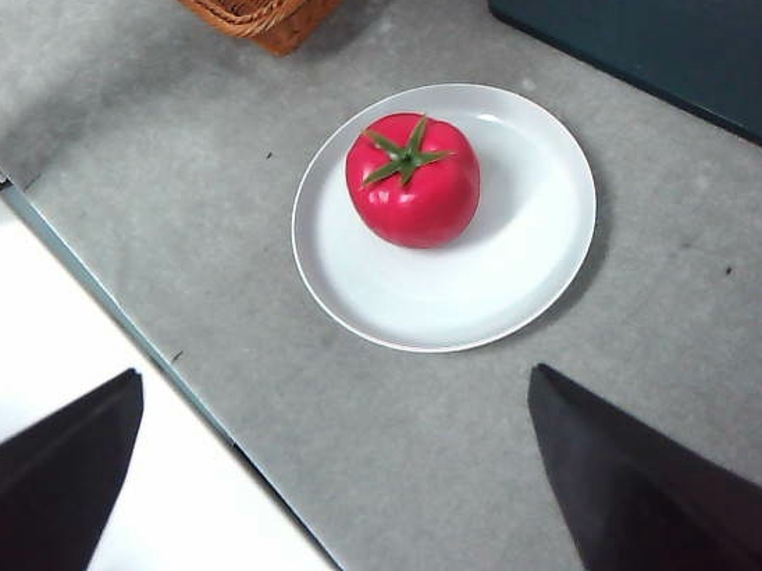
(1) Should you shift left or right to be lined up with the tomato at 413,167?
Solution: right
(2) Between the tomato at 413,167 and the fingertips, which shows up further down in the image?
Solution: the fingertips
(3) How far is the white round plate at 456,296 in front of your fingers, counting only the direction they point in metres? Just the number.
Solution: 0.228
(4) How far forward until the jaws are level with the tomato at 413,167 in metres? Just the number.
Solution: 0.231
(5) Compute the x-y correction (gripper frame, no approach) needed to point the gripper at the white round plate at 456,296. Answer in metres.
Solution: right: 0.071 / down: 0.096
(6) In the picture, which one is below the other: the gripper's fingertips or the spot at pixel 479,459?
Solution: the spot at pixel 479,459
